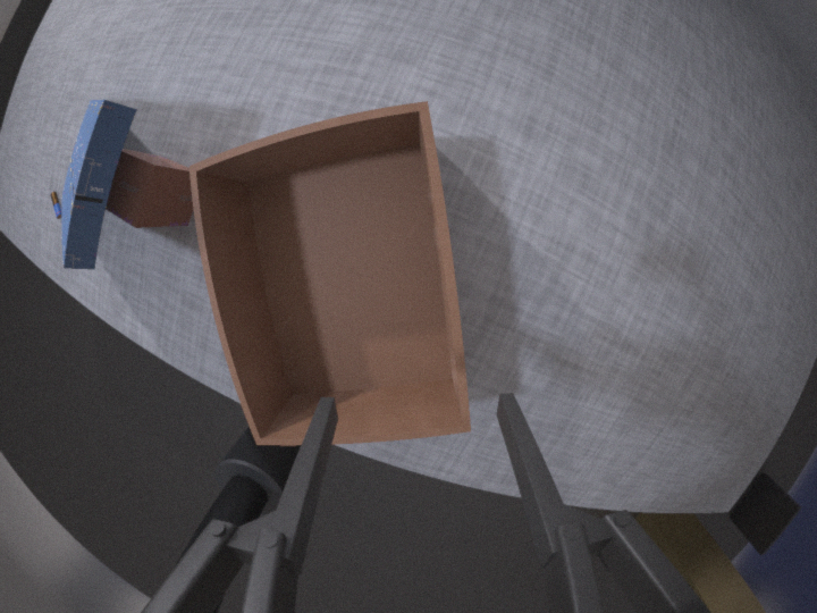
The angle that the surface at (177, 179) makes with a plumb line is 0 deg.
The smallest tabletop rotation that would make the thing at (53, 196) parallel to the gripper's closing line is 58 deg.
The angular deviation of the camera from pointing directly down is 13 deg.
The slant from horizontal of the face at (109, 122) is 64 deg.
